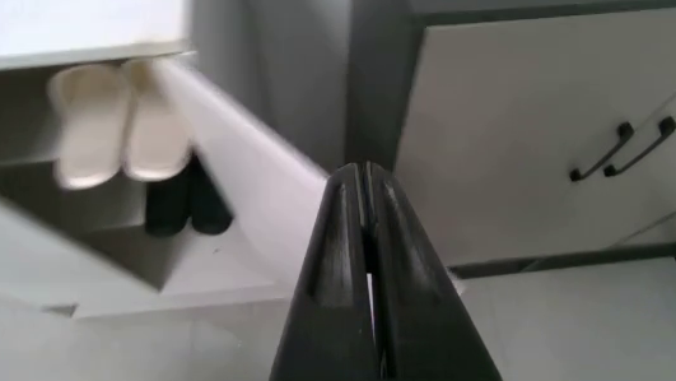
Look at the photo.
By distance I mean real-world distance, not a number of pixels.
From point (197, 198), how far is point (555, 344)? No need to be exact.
~92 cm
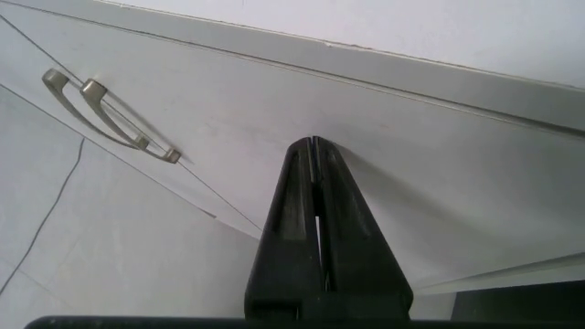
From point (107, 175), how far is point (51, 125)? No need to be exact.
~45 cm
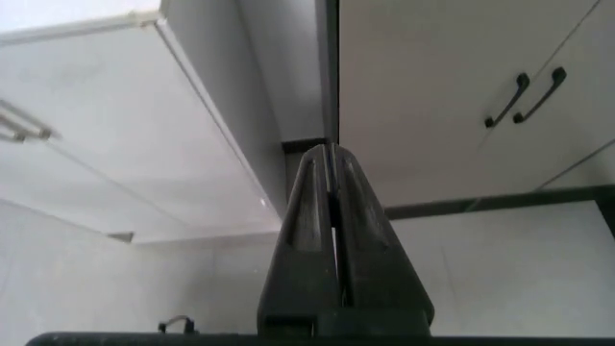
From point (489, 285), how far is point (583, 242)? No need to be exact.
~36 cm
